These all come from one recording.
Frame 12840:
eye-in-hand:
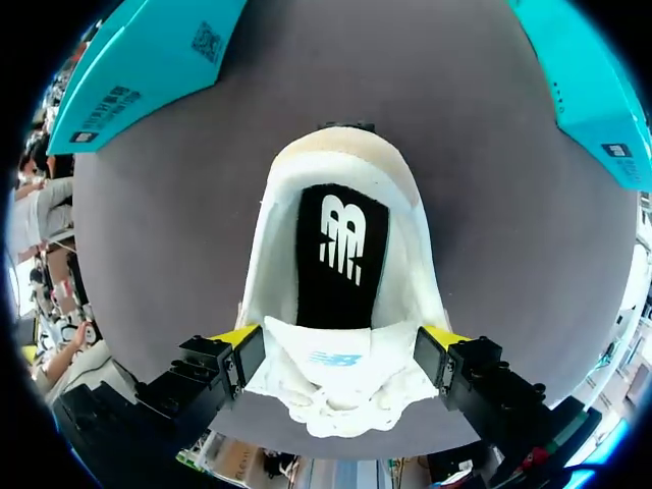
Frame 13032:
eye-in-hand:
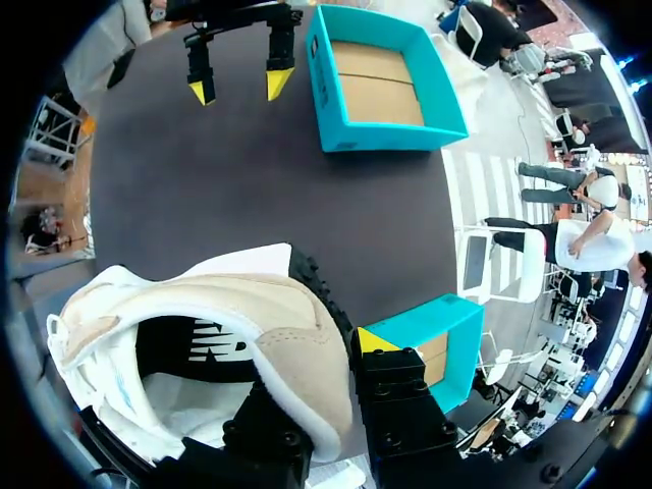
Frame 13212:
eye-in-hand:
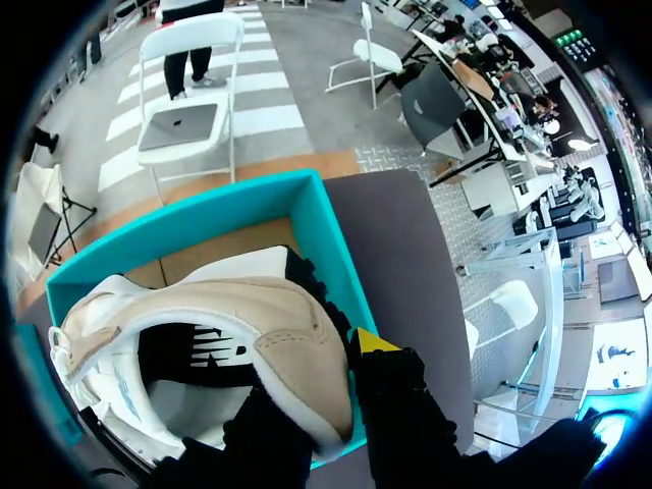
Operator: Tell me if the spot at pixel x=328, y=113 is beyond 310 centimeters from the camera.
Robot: No
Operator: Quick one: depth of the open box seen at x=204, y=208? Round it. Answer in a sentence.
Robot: The distance from the camera to the open box seen at x=204, y=208 is 16 centimeters.
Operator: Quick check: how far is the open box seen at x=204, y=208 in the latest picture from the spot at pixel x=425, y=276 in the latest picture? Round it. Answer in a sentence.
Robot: The open box seen at x=204, y=208 in the latest picture and the spot at pixel x=425, y=276 in the latest picture are 40 centimeters apart.
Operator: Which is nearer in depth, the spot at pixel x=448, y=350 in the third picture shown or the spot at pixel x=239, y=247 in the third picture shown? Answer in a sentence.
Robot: Measured from the camera, the closer of the spot at pixel x=448, y=350 in the third picture shown and the spot at pixel x=239, y=247 in the third picture shown is the spot at pixel x=239, y=247 in the third picture shown.
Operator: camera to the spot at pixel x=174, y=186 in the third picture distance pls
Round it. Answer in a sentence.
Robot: Looking through the camera, the spot at pixel x=174, y=186 in the third picture is about 85 centimeters away.
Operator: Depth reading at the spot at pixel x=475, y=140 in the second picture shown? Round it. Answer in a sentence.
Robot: Looking through the camera, the spot at pixel x=475, y=140 in the second picture shown is about 154 centimeters away.
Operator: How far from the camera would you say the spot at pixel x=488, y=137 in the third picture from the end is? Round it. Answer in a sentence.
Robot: The camera sees the spot at pixel x=488, y=137 in the third picture from the end at a depth of 15 centimeters.
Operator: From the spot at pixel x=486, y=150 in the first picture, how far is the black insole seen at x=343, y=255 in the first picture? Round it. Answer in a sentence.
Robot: The distance of the spot at pixel x=486, y=150 in the first picture from the black insole seen at x=343, y=255 in the first picture is about 17 centimeters.
